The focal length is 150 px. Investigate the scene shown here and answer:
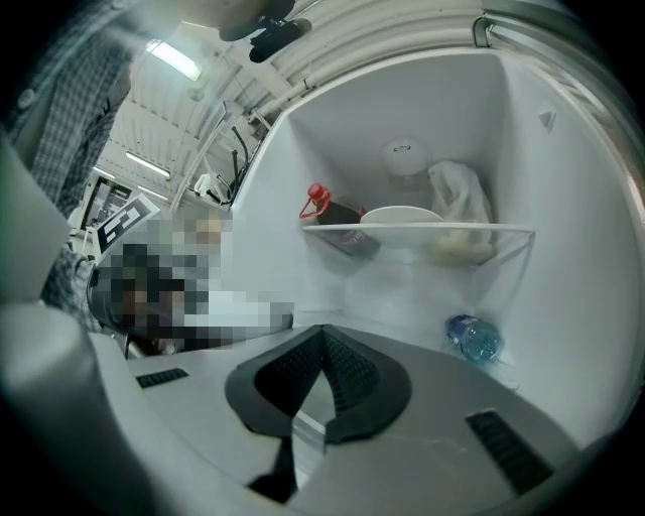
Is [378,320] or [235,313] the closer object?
[235,313]

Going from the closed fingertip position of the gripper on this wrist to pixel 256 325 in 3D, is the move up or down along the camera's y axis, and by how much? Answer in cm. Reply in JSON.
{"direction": "down", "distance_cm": 7.7}

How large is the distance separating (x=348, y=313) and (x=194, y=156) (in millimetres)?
2614

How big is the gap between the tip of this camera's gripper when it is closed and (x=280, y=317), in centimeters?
22.6

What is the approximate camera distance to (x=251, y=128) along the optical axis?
1.32 m

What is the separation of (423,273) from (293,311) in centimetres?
38.2

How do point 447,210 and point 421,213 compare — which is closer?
point 421,213

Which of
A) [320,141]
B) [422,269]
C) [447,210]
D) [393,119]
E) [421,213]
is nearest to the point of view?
[421,213]

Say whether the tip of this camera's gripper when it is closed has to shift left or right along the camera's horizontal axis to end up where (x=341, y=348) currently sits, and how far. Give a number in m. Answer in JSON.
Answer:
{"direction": "right", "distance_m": 0.018}

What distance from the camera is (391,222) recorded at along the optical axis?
223mm

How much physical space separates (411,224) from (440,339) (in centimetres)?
35.8

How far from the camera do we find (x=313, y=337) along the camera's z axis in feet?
0.32

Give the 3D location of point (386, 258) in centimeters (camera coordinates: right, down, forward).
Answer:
(20.9, 1.1, 48.2)

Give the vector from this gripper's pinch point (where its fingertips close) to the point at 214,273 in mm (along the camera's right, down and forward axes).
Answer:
(-153, -26, 91)

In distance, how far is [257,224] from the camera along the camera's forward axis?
0.25m

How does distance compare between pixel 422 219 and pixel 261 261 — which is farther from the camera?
pixel 261 261

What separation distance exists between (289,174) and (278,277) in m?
0.21

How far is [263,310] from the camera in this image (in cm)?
26.8

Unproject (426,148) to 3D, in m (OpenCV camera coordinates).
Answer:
(0.222, -0.228, 0.250)

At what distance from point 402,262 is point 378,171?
281 mm

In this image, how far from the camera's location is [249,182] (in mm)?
231

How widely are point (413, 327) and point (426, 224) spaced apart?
337 mm

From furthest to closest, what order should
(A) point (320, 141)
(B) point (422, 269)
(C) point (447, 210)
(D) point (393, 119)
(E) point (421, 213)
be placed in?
(B) point (422, 269) → (A) point (320, 141) → (C) point (447, 210) → (D) point (393, 119) → (E) point (421, 213)

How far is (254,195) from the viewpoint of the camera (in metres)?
0.24

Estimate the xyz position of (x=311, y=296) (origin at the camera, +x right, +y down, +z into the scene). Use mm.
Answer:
(-28, 106, 379)

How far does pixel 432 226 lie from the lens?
185 mm

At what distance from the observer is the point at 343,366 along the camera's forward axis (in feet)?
0.27
